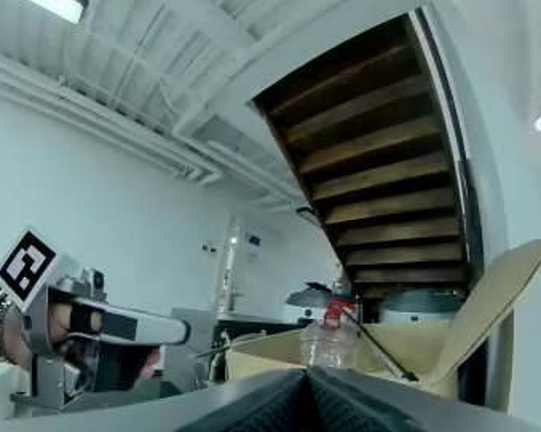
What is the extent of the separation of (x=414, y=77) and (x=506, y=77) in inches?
36.16

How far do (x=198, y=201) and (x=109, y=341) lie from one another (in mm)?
2893

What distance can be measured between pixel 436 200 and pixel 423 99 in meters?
0.742

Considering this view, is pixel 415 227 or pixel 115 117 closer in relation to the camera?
pixel 415 227

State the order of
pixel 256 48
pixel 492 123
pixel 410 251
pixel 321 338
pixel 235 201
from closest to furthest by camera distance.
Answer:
pixel 492 123
pixel 321 338
pixel 256 48
pixel 410 251
pixel 235 201

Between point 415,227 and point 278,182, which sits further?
point 278,182

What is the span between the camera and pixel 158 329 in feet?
0.654

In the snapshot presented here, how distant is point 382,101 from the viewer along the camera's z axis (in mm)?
1420

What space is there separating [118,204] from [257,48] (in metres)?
1.984

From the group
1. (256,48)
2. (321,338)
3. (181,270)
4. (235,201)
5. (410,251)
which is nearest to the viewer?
(321,338)

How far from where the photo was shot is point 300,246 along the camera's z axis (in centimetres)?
391.6

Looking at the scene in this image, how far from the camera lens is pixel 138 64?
1800 mm

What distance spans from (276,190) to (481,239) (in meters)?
2.296

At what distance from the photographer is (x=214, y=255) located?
2.975 meters

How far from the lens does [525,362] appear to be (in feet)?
0.869

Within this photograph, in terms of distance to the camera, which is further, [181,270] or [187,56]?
[181,270]

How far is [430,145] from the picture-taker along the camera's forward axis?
4.726 feet

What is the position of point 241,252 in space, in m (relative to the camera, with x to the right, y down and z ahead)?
(-0.393, 0.488, 3.238)

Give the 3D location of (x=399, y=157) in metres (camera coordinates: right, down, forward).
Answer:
(0.951, -0.468, 1.638)

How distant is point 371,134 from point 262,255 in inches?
90.69

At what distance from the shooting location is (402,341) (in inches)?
27.77

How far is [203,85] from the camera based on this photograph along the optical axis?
194.9 centimetres

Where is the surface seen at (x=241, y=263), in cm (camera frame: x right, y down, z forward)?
(-39.4, 63.5, 320.7)
